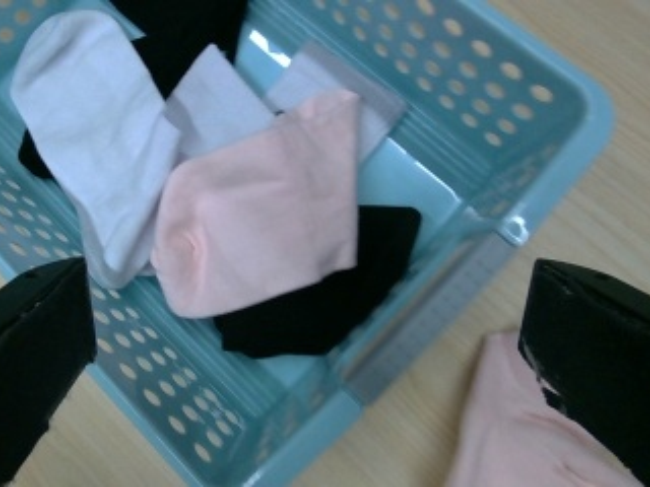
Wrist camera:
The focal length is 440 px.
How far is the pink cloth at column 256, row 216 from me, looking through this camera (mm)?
Maybe 219 mm.
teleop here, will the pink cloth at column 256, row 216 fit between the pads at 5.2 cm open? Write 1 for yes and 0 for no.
0
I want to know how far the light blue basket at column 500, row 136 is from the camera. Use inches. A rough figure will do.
The camera is 8 in from the light blue basket at column 500, row 136.
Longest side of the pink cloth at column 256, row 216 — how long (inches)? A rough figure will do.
It's about 4 in long.
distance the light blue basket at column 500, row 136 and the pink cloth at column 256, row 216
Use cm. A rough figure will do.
Roughly 13 cm.
